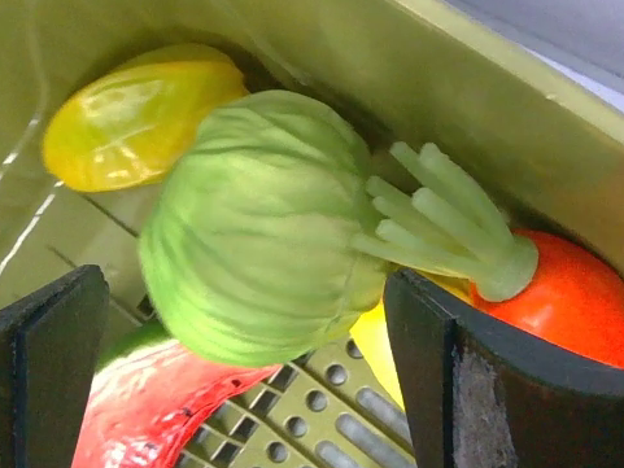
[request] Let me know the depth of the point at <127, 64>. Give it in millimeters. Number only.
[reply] 224
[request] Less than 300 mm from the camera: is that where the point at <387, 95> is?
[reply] Yes
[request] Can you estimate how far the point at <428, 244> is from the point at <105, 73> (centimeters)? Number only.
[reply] 16.5
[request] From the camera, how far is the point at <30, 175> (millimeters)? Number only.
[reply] 256
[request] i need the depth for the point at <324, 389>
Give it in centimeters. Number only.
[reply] 26.4
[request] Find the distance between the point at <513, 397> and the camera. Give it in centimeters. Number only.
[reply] 7.6
